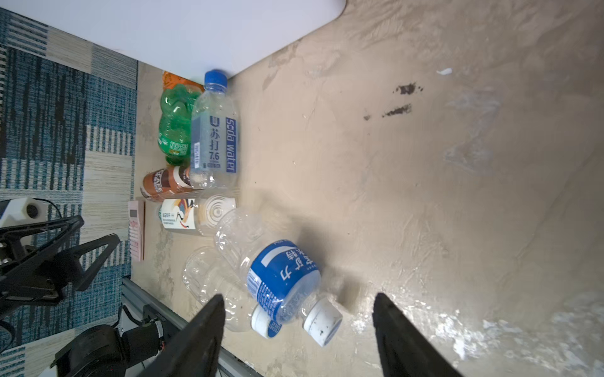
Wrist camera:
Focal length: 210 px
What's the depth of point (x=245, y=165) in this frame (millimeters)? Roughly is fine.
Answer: 318 mm
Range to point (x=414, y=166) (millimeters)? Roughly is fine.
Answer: 181 mm
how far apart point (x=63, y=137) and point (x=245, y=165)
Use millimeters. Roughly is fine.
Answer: 619 mm
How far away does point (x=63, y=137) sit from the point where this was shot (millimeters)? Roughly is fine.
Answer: 572 mm
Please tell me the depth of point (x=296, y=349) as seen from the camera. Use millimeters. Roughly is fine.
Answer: 248 mm
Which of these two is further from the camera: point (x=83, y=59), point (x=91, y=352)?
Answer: Point (x=83, y=59)
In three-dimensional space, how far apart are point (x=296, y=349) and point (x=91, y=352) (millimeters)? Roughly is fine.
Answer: 372 mm
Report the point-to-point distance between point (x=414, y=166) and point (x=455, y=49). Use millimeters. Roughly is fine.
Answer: 90 mm
